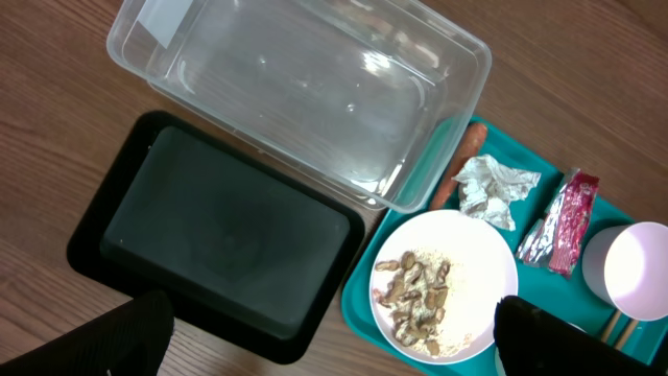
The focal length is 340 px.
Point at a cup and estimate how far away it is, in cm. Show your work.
Position in the image: (624, 257)
Endpoints: (625, 226), (625, 313)
Size in the image = 313 − 226 = 87 px
Real size ≈ 10.9 cm
Depth = focal length × real size ÷ size in the image = 340 × 10.9 ÷ 87 = 42.6 cm
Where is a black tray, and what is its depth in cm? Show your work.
Position in the image: (191, 204)
Endpoints: (102, 181), (330, 301)
Size in the image = √((330 − 102)² + (301 − 181)²) = 258 px
Real size ≈ 28.7 cm
Depth = focal length × real size ÷ size in the image = 340 × 28.7 ÷ 258 = 37.8 cm
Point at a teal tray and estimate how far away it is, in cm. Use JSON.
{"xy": [565, 297], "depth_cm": 44.5}
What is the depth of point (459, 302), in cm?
41.7
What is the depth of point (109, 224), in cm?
37.4
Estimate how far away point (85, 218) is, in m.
0.365
